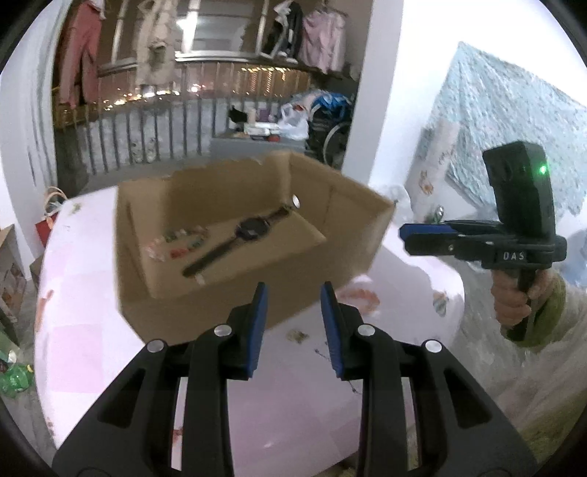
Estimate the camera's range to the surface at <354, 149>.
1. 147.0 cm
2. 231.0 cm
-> 1
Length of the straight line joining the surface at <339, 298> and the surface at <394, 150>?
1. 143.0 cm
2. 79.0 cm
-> 1
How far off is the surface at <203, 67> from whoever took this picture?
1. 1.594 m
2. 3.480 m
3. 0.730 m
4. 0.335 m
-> 1
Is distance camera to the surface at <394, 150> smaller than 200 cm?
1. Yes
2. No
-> 1
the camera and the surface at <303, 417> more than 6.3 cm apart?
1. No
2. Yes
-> 2
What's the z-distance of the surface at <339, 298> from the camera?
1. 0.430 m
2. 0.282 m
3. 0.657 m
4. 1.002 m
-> 2
